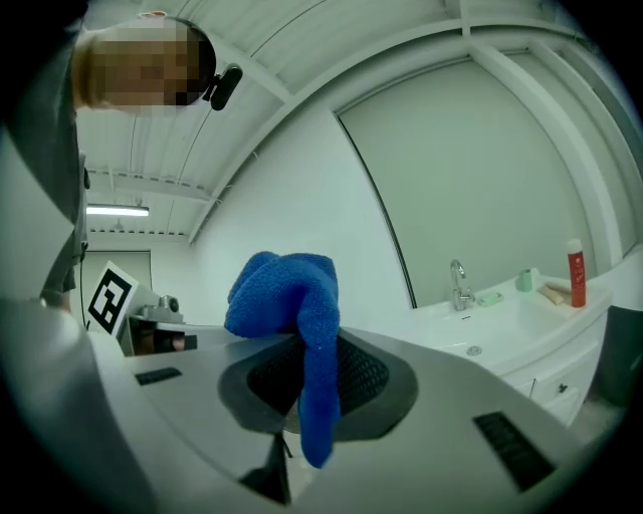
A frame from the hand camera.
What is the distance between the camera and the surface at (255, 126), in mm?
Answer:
approx. 1362 millimeters
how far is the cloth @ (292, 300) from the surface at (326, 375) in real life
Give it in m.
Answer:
approx. 0.055 meters
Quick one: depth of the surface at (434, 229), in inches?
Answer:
approx. 31.1 inches
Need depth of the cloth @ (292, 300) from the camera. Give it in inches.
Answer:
approx. 3.5 inches
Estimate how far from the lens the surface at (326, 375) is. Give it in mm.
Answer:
approx. 82 millimeters
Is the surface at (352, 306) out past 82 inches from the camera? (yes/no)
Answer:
no
